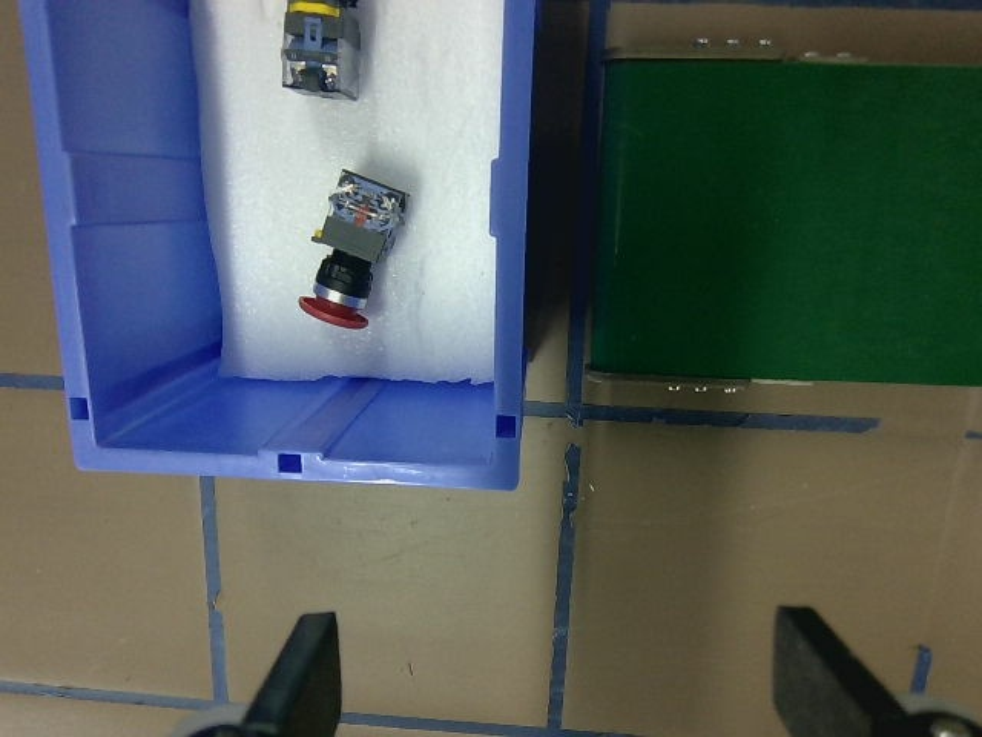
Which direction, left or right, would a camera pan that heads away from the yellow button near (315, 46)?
right

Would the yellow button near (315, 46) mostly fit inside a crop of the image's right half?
no

